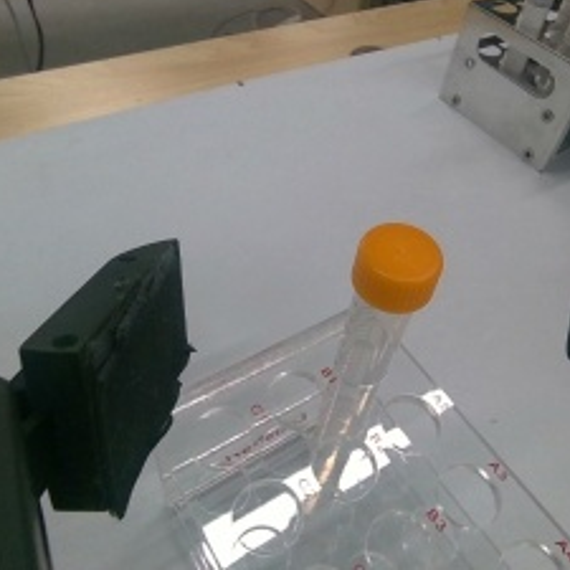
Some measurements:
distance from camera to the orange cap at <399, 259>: 12.9 cm
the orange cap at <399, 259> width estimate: 1.9 cm
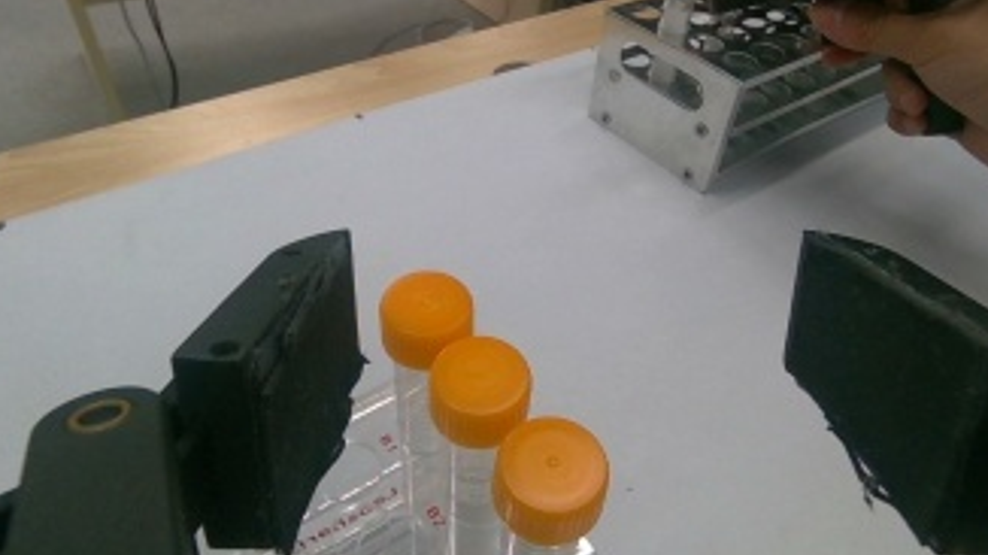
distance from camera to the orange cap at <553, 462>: 11.8 cm
